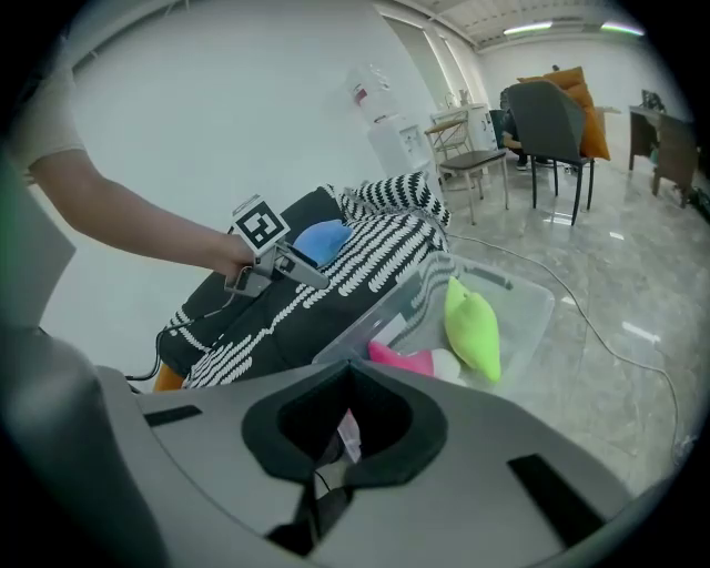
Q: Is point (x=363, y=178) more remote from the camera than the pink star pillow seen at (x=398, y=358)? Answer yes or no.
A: yes
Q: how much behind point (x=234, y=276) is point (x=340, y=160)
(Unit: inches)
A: about 31.9 inches
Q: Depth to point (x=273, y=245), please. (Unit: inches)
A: about 9.5 inches
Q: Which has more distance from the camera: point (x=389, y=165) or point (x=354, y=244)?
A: point (x=389, y=165)
